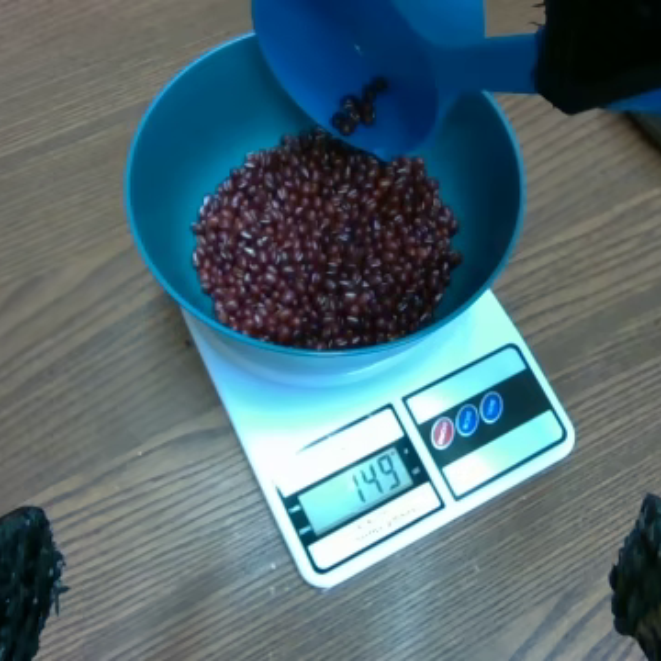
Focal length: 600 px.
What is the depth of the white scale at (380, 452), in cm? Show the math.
Real span ≈ 15.2 cm
Edge pixels: (246, 456), (512, 323)
Apparent span = √((512 − 246)² + (456 − 323)²) = 297 px
Distance = focal length × real span / apparent span = 600 × 15.2 / 297 = 30.7 cm
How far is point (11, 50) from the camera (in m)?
0.40
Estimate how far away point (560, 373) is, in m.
0.33
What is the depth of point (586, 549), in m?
0.29
